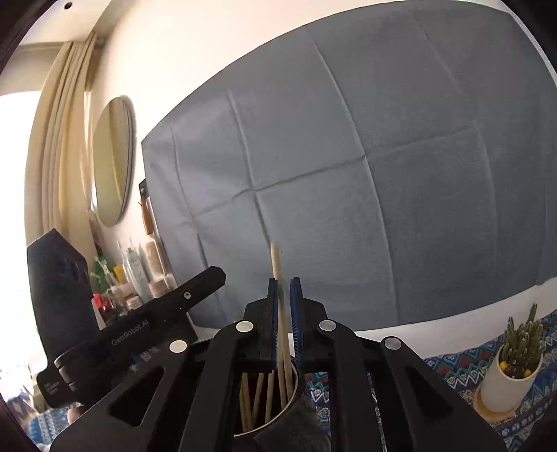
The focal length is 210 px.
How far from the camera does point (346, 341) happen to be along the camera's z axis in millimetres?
65

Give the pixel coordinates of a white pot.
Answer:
(510, 382)

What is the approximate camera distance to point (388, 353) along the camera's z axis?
0.057m

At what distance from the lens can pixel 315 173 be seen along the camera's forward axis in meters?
0.336

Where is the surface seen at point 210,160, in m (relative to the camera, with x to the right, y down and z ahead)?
(-0.146, -0.154, 0.429)

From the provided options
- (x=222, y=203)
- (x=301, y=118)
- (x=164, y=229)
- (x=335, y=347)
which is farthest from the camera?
(x=164, y=229)

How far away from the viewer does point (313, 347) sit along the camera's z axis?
0.223 feet

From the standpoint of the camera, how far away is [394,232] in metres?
0.296

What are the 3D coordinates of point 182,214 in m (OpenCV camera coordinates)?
(-0.242, -0.043, 0.506)

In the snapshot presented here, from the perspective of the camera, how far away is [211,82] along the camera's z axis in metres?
0.389

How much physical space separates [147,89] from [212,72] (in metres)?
0.328

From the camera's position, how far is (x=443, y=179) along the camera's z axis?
244 millimetres

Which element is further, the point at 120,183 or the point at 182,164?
the point at 120,183

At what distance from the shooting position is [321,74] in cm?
29.0

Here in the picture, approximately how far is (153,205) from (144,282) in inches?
11.66

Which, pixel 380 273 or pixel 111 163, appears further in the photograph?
pixel 111 163

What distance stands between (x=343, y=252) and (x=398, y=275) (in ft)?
0.335

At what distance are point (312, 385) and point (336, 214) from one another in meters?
0.277
